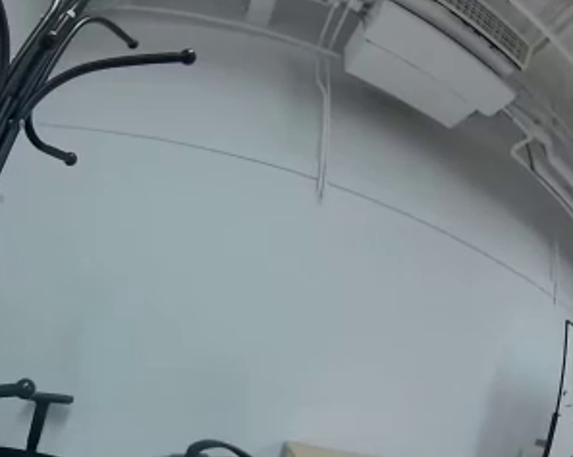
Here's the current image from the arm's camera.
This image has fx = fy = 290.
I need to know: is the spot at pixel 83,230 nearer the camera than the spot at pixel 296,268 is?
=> Yep
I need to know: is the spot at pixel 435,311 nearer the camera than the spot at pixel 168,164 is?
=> Nope
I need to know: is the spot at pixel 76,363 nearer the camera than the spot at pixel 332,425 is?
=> Yep
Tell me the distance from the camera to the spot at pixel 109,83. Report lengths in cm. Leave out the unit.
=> 150
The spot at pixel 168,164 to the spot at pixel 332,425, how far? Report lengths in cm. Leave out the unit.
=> 159
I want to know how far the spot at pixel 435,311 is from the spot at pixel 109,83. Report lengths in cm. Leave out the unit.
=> 234
